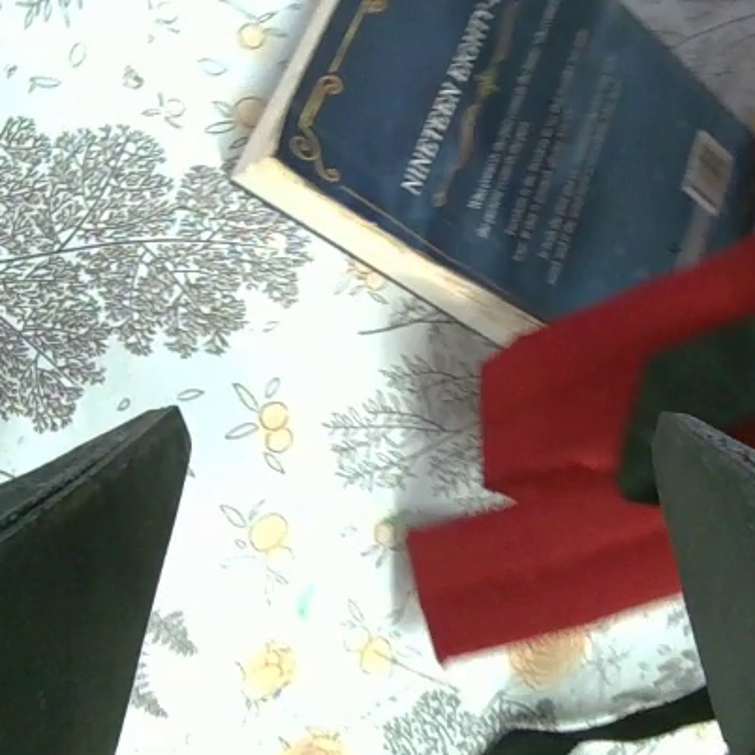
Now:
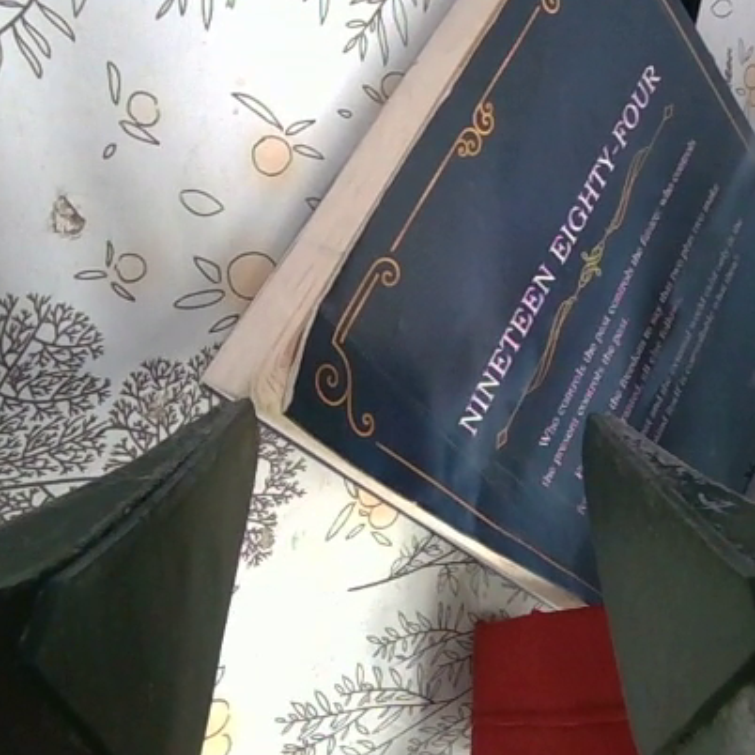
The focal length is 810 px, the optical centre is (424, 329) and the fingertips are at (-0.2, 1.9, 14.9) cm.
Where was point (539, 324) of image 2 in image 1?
[455, 123]
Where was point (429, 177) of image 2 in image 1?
[348, 25]
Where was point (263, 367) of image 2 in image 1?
[260, 148]
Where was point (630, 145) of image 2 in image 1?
[502, 1]
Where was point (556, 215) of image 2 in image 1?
[450, 49]
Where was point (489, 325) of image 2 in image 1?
[412, 122]
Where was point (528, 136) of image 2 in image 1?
out of view
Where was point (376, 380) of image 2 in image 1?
[336, 150]
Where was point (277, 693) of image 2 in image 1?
[322, 406]
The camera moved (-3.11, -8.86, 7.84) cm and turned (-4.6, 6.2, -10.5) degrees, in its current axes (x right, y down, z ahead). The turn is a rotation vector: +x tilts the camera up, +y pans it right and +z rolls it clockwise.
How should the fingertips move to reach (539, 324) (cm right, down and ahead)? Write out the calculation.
In image 1: (455, 123)
Lens distortion: small
Corrected for the turn = (455, 123) rotated by (4.6, -6.2, 10.5) degrees = (411, 54)
Disparity in y = 54 - 324 = -270 px
Pixels from centre = 54 - 329 = -275 px
Depth = (focal length × move down - pixels from centre × move ahead) / disparity = (810 × (-8.86) - (-275) × 7.84) / (-270) = (-7176.6 - (-2156)) / (-270) = -5020.6 / (-270) = 18.6 cm
Right of the camera = (x - centre x) × depth / focal length = (539 - 424) × 18.6 / 810 = 2.6 cm
Down from the camera = (y - centre y) × depth / focal length = (324 - 329) × 18.6 / 810 = -0.1 cm
From the fingertips = (right, down, depth) - fingertips = (2.6, -0.1, 18.6) - (-0.2, 1.9, 14.9) = (2.8, -2.0, 3.7) cm
Would the fingertips close on that exact spot? no
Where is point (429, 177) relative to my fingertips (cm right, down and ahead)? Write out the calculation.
In image 1: (348, 25)
Lens distortion: small
Corrected for the turn = (348, 25) rotated by (4.6, -6.2, 10.5) degrees = (321, -73)
Disparity in y = -73 - 177 = -250 px
Pixels from centre = -73 - 329 = -402 px
Depth = (focal length × move down - pixels from centre × move ahead) / disparity = (810 × (-8.86) - (-402) × 7.84) / (-250) = (-7176.6 - (-3151.68)) / (-250) = -4024.92 / (-250) = 16.1 cm
Right of the camera = (x - centre x) × depth / focal length = (429 - 424) × 16.1 / 810 = 0.1 cm
Down from the camera = (y - centre y) × depth / focal length = (177 - 329) × 16.1 / 810 = -3.0 cm
From the fingertips = (right, down, depth) - fingertips = (0.1, -3.0, 16.1) - (-0.2, 1.9, 14.9) = (0.3, -4.9, 1.2) cm
Would the fingertips close on that exact spot? no
